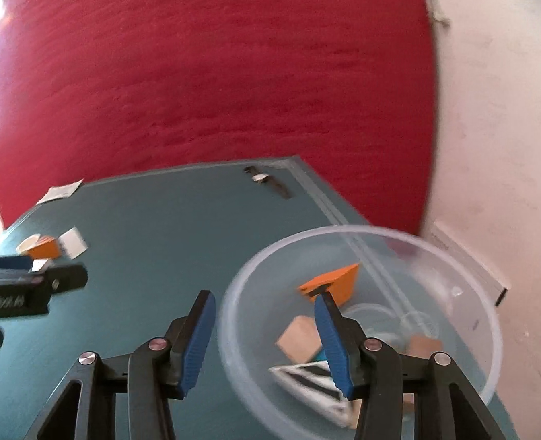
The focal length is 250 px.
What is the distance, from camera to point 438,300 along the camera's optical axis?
191 millimetres

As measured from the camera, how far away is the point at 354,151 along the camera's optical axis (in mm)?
673

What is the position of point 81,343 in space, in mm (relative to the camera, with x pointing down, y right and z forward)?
(107, -165, 151)

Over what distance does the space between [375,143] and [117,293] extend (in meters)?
0.720

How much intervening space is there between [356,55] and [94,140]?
2.539 ft

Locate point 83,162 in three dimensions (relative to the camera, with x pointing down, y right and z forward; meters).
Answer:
(-0.180, -0.553, 0.572)

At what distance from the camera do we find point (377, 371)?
0.059m

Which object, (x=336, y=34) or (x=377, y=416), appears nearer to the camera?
(x=377, y=416)

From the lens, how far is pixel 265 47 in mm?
528

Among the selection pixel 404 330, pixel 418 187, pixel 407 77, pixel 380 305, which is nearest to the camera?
pixel 404 330

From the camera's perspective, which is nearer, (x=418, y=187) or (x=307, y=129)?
(x=307, y=129)

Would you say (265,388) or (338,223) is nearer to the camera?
(265,388)

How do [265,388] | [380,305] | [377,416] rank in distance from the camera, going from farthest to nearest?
[380,305], [265,388], [377,416]

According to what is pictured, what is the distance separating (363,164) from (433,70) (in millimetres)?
440

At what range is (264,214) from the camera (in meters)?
0.362

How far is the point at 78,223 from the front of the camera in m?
0.357

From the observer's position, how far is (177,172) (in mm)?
569

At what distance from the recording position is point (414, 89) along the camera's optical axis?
23.77 inches

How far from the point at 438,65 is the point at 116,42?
0.995 metres

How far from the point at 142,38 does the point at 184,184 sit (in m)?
0.443

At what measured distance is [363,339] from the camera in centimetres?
7.7

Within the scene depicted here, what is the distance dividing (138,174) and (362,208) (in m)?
0.669

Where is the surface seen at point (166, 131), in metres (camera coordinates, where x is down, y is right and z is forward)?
(-0.238, -0.273, 0.589)
